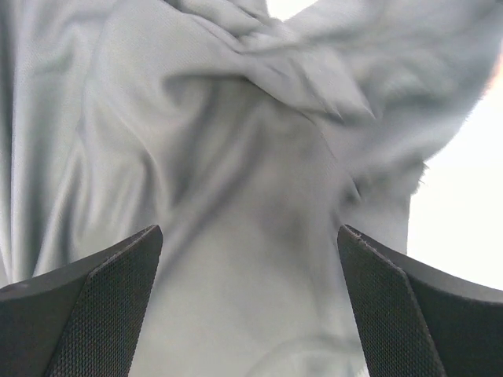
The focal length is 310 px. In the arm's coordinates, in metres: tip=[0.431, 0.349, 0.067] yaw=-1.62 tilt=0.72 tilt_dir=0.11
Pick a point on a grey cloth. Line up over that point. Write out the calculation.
Grey cloth: at (245, 131)
Where the gripper would land: (261, 208)
Error right in the picture ≈ -0.009 m
Error up in the picture ≈ 0.049 m
Picture right, in the arm's axes = (cos(yaw), sin(yaw)) = (cos(-1.62), sin(-1.62)) = (-0.049, -0.999)
Picture up, in the arm's axes = (-sin(yaw), cos(yaw)) = (0.999, -0.049)
Move = error right × picture right + error up × picture up = -0.009 × (-0.049, -0.999) + 0.049 × (0.999, -0.049) = (0.049, 0.007) m
Target = tip + move = (0.431, 0.349) + (0.049, 0.007) = (0.480, 0.356) m
Length of the move = √(0.049² + 0.007²) = 0.049 m
Lined up before the move (within 0.02 m)? 0.049 ≥ 0.02, so no
